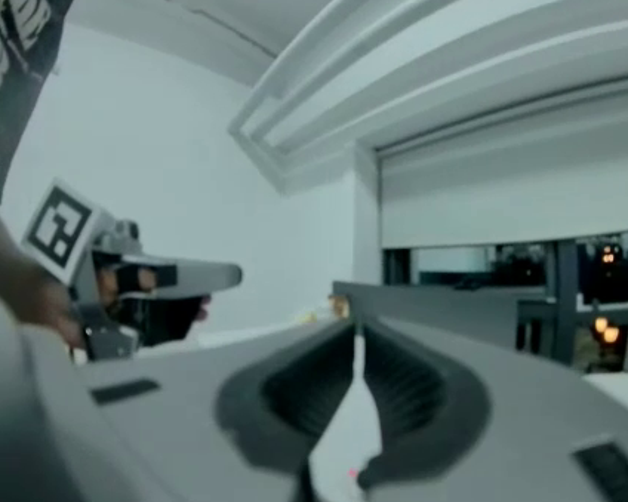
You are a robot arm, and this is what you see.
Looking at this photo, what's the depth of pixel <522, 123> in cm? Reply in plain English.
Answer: The camera is separated from pixel <522, 123> by 59.7 cm.
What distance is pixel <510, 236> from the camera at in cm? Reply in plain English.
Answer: The range from the camera to pixel <510, 236> is 69.4 cm.
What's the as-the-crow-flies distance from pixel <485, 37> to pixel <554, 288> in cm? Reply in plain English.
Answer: The distance separating pixel <485, 37> and pixel <554, 288> is roughly 108.2 cm.
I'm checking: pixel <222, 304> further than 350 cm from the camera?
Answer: no
